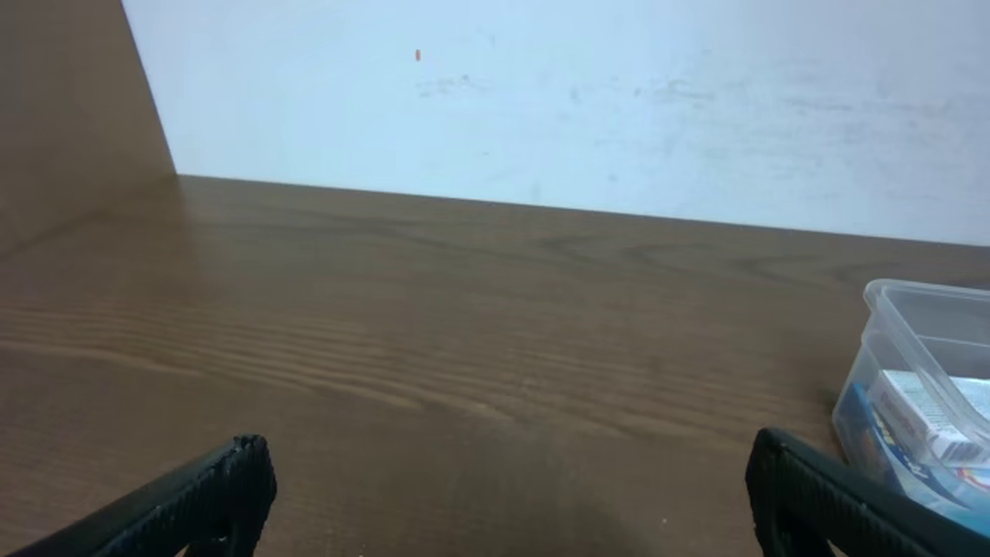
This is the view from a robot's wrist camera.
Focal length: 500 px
Is the gap between the fingertips and the container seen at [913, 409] smaller than 5.3 in? Answer yes or no.

No

